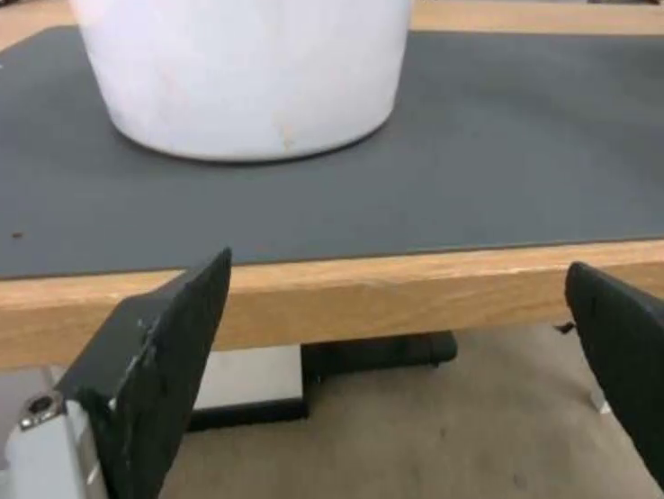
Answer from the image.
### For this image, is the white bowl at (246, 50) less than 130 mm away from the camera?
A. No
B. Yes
A

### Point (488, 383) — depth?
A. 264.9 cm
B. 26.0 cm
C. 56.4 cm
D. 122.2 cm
D

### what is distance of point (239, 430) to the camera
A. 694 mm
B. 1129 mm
B

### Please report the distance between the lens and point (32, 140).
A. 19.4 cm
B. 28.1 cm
B

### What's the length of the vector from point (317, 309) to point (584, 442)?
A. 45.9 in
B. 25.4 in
A

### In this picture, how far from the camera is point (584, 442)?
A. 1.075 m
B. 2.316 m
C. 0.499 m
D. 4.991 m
A

